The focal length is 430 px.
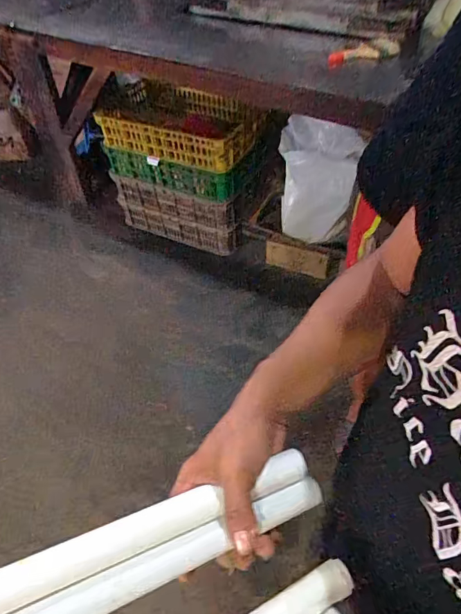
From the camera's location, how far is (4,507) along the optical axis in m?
1.24

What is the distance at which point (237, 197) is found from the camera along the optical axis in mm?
1712

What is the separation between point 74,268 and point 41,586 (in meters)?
1.65

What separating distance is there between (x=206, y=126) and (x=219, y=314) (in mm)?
785

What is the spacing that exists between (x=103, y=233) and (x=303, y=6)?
1.16m

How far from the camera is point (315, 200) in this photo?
4.388 feet

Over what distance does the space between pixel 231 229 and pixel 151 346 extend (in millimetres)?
574

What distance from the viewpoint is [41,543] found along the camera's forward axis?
49.05 inches

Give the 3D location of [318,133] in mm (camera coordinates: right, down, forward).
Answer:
(264, -524, 1289)

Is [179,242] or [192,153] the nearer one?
[192,153]

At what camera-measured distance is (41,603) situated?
276mm

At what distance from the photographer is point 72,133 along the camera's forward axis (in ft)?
6.41

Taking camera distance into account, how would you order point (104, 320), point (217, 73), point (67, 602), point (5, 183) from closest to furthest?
point (67, 602) < point (217, 73) < point (104, 320) < point (5, 183)

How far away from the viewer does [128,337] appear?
1.60m

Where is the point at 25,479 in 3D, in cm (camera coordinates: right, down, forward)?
(-62.6, 52.7, 130.6)

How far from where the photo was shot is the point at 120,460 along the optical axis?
1.39m

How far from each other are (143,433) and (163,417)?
0.264ft

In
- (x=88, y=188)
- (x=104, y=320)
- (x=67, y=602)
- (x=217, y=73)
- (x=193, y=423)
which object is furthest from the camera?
(x=88, y=188)

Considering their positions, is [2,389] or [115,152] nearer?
[2,389]

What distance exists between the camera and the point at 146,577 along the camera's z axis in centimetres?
30.1

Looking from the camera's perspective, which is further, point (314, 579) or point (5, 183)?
point (5, 183)

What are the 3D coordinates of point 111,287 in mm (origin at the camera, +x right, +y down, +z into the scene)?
(-502, -83, 1799)

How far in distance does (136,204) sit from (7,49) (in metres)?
0.72
